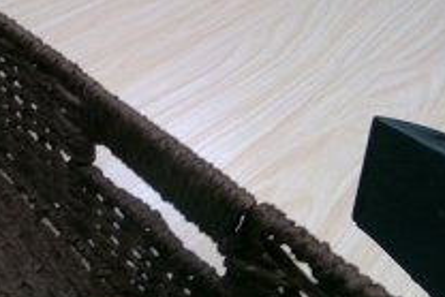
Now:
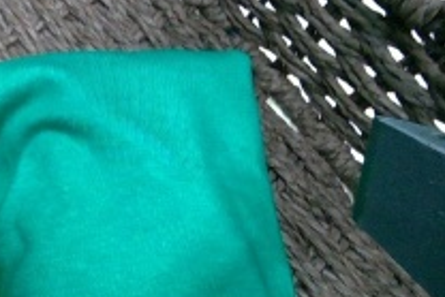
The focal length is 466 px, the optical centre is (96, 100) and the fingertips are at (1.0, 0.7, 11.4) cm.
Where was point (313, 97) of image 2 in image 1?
out of view
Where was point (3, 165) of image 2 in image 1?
out of view
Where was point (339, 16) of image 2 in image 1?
[180, 286]
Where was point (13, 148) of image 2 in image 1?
out of view
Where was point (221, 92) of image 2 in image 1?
out of view
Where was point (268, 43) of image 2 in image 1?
out of view
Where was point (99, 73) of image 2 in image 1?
out of view
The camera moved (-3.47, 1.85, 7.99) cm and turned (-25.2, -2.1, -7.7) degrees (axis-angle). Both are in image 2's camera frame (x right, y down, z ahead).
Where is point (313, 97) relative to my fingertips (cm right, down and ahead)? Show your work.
Match in image 1: out of view, so can't triangulate
Estimated depth ≈ 17.0 cm
Right of the camera = (x − centre x) × depth ÷ focal length = (313 − 96) × 17.0 ÷ 466 = 7.9 cm
Down from the camera = (y − centre y) × depth ÷ focal length = (97 − 100) × 17.0 ÷ 466 = -0.1 cm
Offset = (right, down, depth) − fingertips = (7.9, -0.1, 17.0) − (1.0, 0.7, 11.4) = (6.9, -0.8, 5.6) cm
Between the fingers? no
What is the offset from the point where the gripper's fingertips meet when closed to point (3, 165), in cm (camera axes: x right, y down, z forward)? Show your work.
Match in image 1: out of view, so can't triangulate
Estimated depth ≈ 12.8 cm
Right of the camera = (x − centre x) × depth ÷ focal length = (3 − 96) × 12.8 ÷ 466 = -2.6 cm
Down from the camera = (y − centre y) × depth ÷ focal length = (165 − 100) × 12.8 ÷ 466 = 1.8 cm
Offset = (right, down, depth) − fingertips = (-2.6, 1.8, 12.8) − (1.0, 0.7, 11.4) = (-3.6, 1.1, 1.4) cm
Between the fingers? maybe
